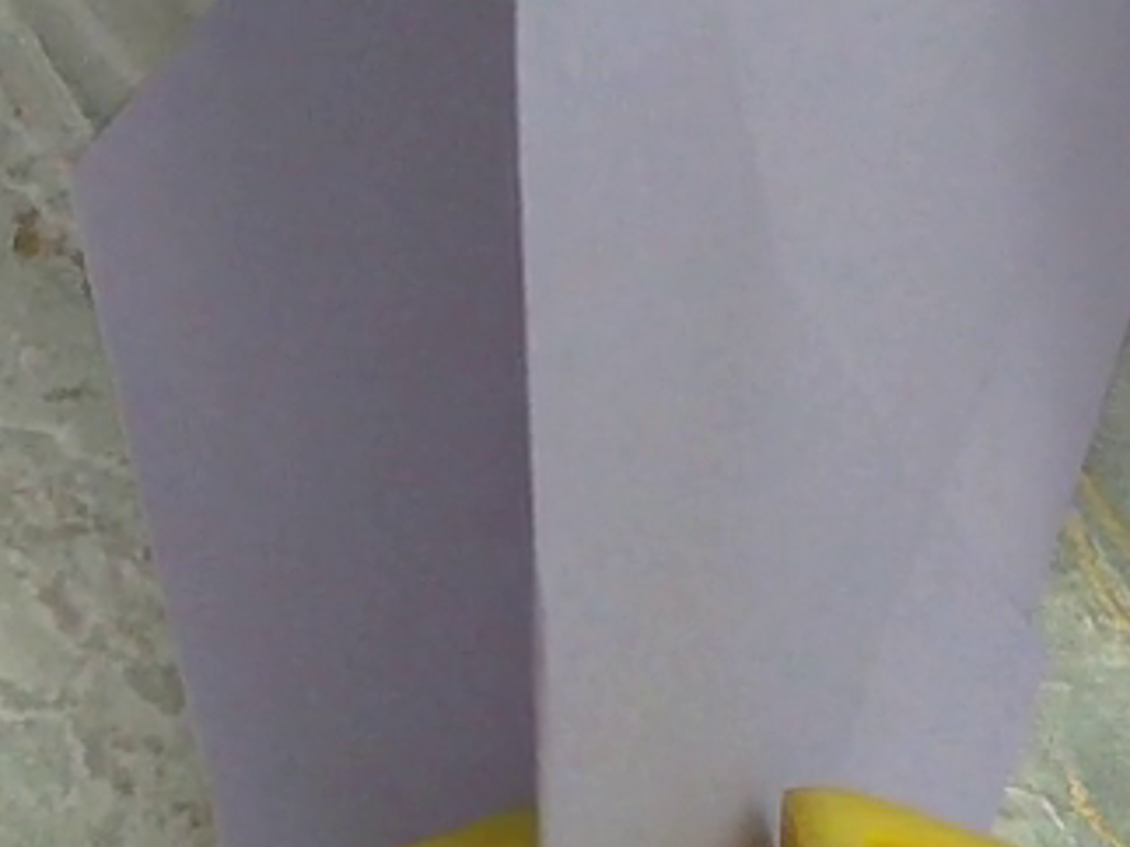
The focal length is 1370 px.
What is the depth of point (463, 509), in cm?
11.7
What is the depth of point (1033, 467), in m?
0.132
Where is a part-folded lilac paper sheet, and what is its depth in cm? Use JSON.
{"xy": [477, 330], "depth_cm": 12.4}
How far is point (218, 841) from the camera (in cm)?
10.8
